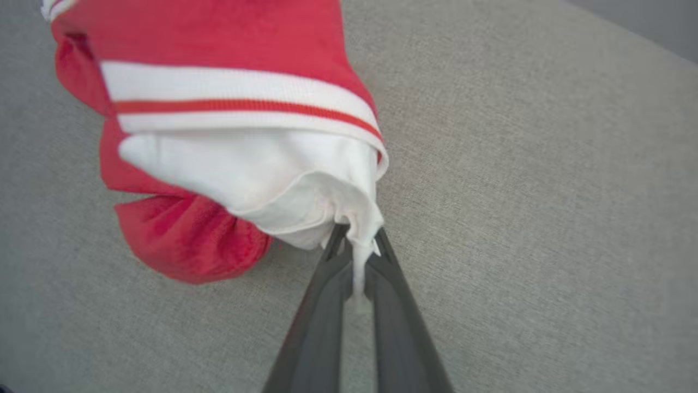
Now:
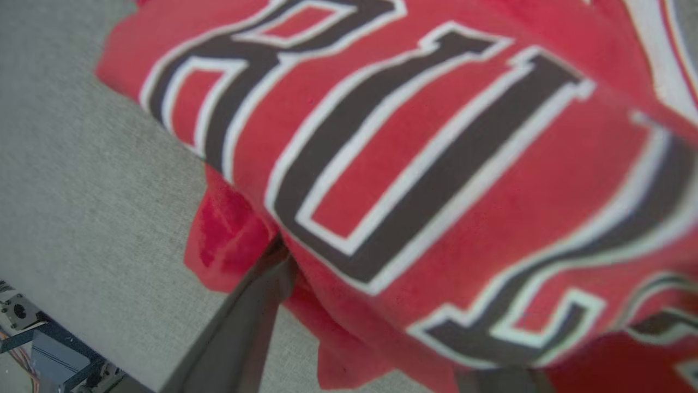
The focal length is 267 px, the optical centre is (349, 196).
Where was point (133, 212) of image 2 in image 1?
[111, 245]
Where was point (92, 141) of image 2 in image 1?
[88, 197]
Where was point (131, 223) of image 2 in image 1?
[107, 255]
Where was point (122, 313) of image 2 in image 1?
[86, 341]
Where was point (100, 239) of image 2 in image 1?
[79, 273]
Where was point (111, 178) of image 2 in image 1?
[98, 222]
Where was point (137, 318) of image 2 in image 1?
[98, 344]
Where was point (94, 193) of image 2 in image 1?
[81, 235]
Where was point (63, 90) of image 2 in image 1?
[73, 165]
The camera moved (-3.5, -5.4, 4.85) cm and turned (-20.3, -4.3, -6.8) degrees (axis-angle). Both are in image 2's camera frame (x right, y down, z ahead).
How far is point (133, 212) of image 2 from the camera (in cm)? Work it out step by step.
Match in image 1: (111, 245)
Lens distortion: too large to triangulate
Depth by eye ~ 12.4 cm
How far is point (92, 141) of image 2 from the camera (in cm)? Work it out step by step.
Match in image 1: (88, 197)
Lens distortion: too large to triangulate
Depth by eye ~ 12.0 cm
